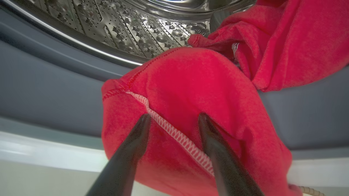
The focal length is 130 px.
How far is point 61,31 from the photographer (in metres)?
0.12

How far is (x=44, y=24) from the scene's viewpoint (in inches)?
4.46

